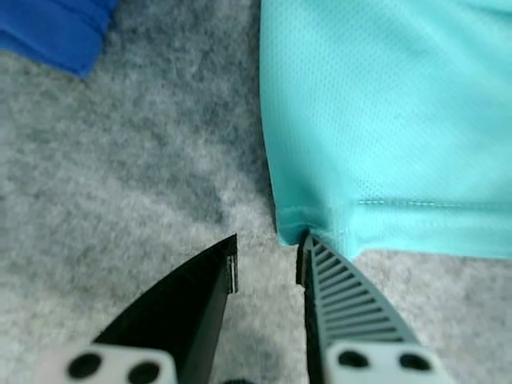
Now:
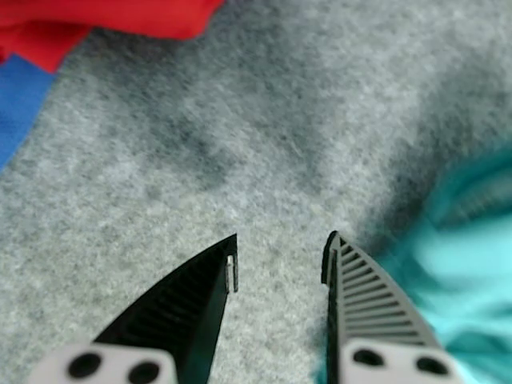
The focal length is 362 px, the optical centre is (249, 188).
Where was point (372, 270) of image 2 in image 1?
on the gripper
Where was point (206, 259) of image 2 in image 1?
on the gripper
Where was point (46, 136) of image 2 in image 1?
out of view
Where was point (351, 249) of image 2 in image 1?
on the gripper
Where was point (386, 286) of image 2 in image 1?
on the gripper
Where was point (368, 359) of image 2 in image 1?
on the gripper
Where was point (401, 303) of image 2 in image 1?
on the gripper
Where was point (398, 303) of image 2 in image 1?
on the gripper
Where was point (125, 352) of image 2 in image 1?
on the gripper
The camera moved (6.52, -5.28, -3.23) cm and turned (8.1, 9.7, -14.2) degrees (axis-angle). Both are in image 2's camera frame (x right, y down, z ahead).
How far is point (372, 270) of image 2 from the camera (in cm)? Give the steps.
In image 1: it moves with the camera, so can't triangulate
Estimated depth: about 10.1 cm
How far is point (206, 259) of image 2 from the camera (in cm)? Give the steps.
In image 1: it moves with the camera, so can't triangulate
Estimated depth: about 11.3 cm
